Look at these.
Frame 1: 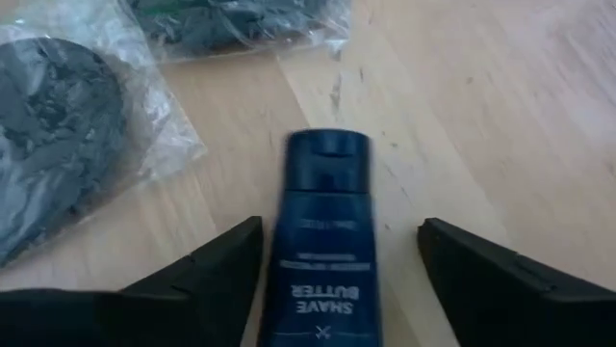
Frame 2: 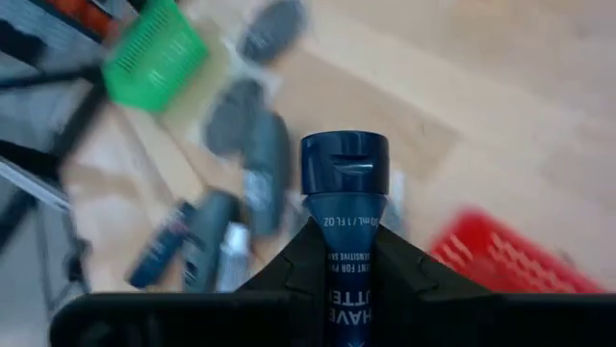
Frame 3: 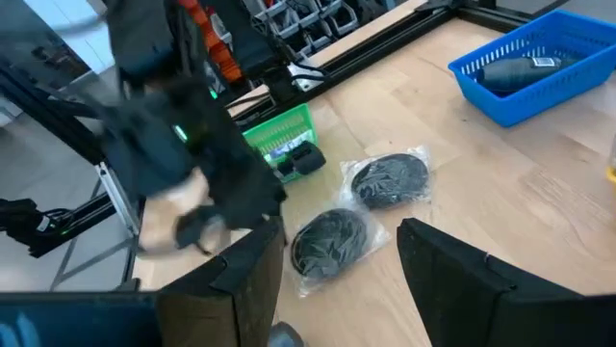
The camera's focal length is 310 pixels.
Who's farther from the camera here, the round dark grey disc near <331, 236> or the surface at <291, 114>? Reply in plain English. Of the pair the round dark grey disc near <331, 236> and the surface at <291, 114>, the one farther out is the surface at <291, 114>.
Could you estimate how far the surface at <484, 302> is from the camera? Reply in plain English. Seen from the camera, the surface at <484, 302> lies at a depth of 61 mm.
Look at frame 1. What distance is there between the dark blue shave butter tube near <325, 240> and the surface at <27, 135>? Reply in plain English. The straight-line distance between the dark blue shave butter tube near <325, 240> and the surface at <27, 135> is 109 mm.
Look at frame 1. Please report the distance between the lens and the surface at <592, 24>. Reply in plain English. Looking through the camera, the surface at <592, 24> is about 129 mm away.
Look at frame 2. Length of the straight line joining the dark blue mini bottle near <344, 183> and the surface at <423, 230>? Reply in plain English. The distance separating the dark blue mini bottle near <344, 183> and the surface at <423, 230> is roughly 161 mm.
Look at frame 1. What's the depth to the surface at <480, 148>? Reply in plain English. The distance between the lens and the surface at <480, 148> is 115 mm.
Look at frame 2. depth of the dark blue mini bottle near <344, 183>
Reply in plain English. The depth of the dark blue mini bottle near <344, 183> is 85 mm.
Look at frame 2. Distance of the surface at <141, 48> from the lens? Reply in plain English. Measured from the camera, the surface at <141, 48> is 480 mm away.
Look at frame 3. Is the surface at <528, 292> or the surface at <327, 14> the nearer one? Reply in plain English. Comparing the surface at <528, 292> and the surface at <327, 14>, the smaller distance from the camera belongs to the surface at <528, 292>.
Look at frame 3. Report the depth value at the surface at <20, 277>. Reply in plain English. The surface at <20, 277> sits 2369 mm from the camera.
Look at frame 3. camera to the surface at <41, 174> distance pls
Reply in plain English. The z-distance from the camera to the surface at <41, 174> is 3494 mm.
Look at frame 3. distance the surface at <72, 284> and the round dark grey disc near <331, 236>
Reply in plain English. Between the surface at <72, 284> and the round dark grey disc near <331, 236>, the distance is 2378 mm.
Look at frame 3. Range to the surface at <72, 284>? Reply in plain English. The depth at the surface at <72, 284> is 2028 mm.
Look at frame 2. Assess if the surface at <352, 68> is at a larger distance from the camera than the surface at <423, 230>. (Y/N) Y
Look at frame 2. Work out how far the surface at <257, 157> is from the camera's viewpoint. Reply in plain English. The distance from the camera to the surface at <257, 157> is 279 mm.
